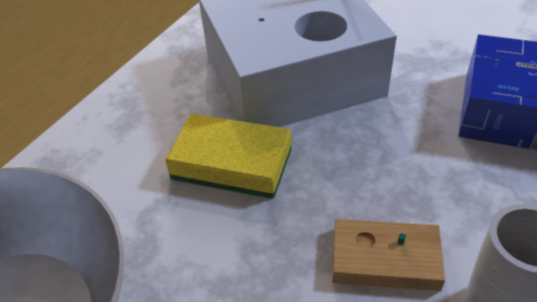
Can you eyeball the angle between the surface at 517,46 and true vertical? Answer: Roughly 90°
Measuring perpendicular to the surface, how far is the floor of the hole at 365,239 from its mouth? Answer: Roughly 0.3 centimetres
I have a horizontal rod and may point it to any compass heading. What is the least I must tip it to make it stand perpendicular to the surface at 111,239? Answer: Roughly 23°
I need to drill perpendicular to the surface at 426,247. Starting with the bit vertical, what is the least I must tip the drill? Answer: Roughly 0°
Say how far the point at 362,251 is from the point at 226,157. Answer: Roughly 13.4 centimetres
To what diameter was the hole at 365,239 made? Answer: Roughly 1.4 centimetres
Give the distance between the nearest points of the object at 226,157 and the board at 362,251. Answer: Roughly 5.6 centimetres
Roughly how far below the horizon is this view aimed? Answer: Roughly 46°
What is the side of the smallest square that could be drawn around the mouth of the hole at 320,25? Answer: Roughly 4.7 centimetres
